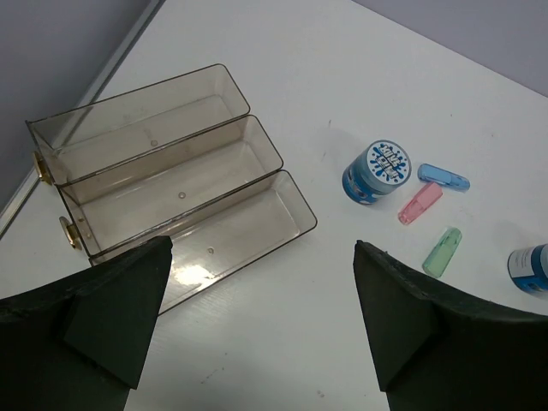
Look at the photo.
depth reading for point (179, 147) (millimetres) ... 404
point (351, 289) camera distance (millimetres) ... 427
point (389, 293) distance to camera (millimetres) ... 102
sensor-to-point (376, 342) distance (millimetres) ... 114
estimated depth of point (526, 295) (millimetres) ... 482
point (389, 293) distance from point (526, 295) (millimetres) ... 514
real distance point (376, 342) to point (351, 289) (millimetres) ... 324
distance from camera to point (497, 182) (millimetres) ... 535
